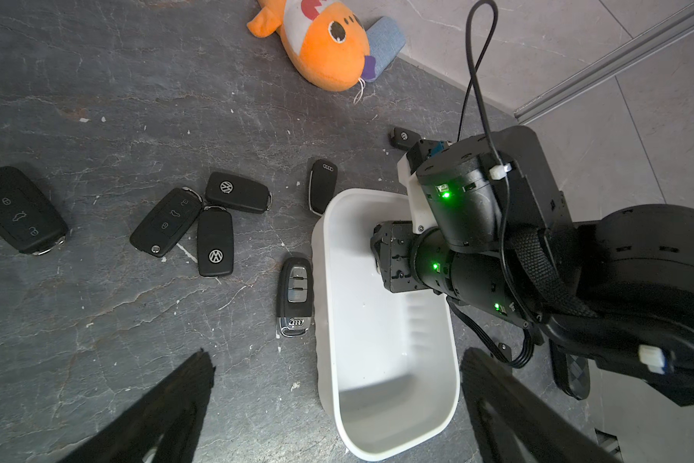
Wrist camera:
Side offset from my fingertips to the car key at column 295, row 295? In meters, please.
0.046 to the left
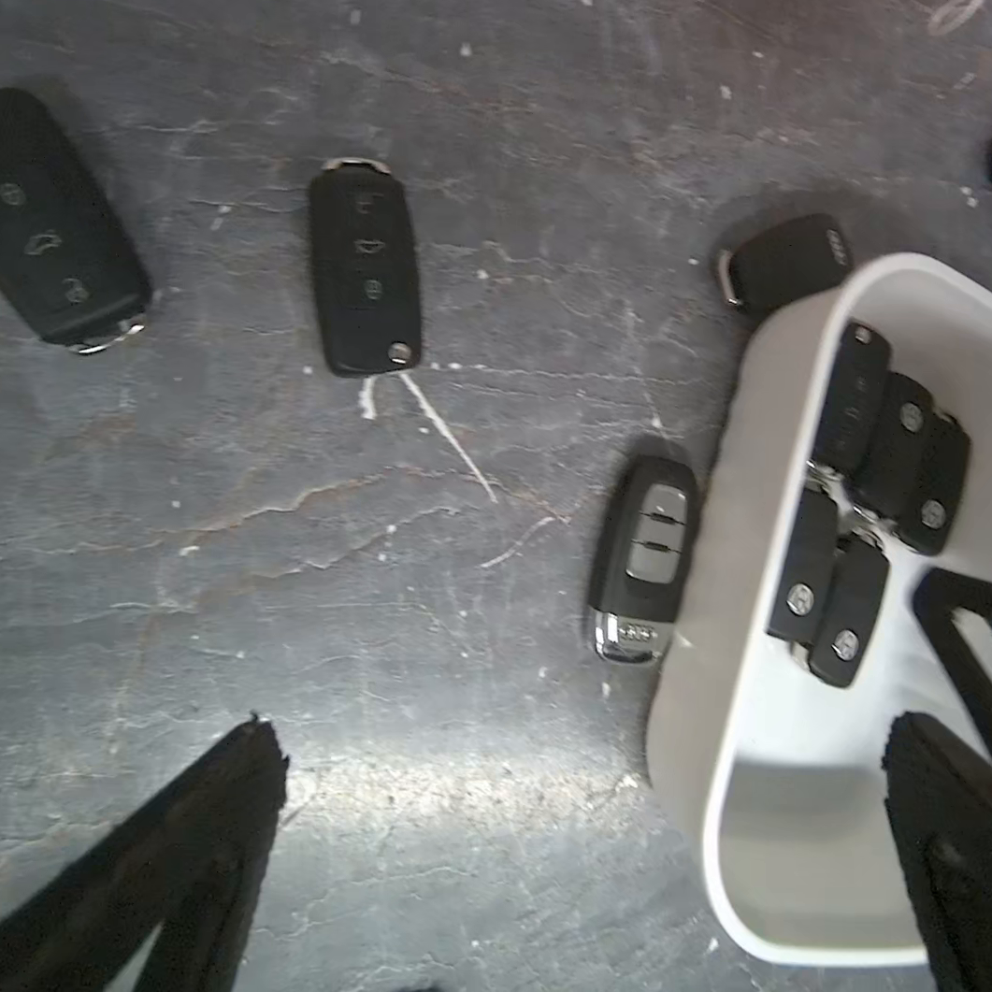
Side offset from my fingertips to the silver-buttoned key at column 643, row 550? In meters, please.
0.024 to the right
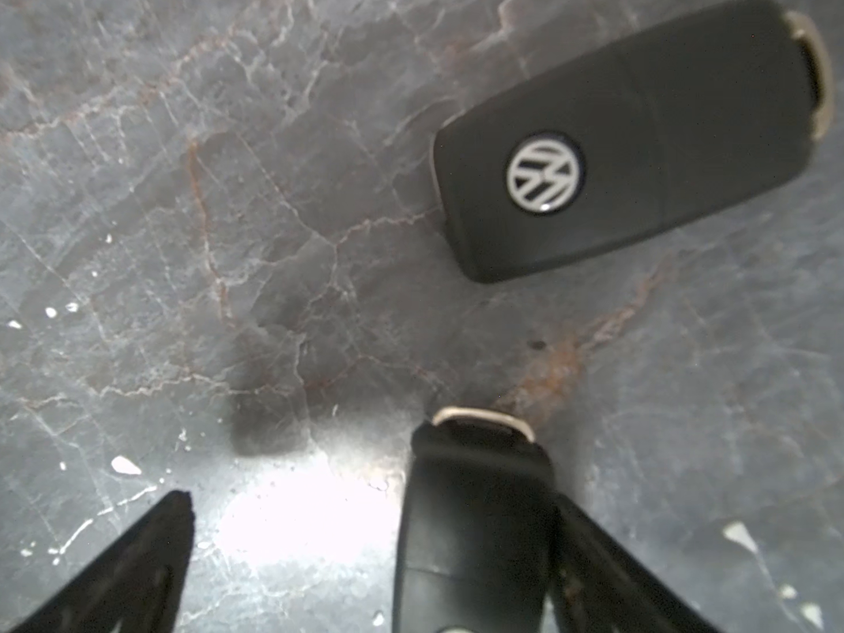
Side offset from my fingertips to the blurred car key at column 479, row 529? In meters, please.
0.021 to the right
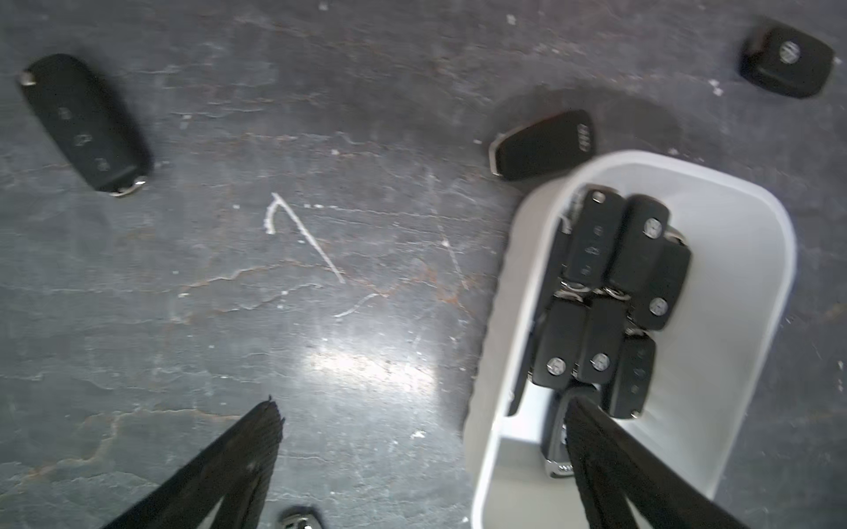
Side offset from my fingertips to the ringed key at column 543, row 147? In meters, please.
0.077 to the right
